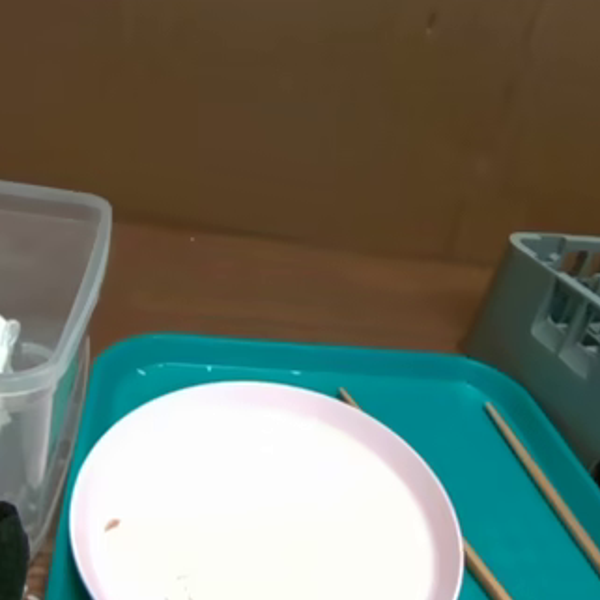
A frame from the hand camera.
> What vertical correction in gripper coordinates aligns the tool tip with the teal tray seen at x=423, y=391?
6.6 in down
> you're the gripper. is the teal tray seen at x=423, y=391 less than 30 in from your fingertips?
yes
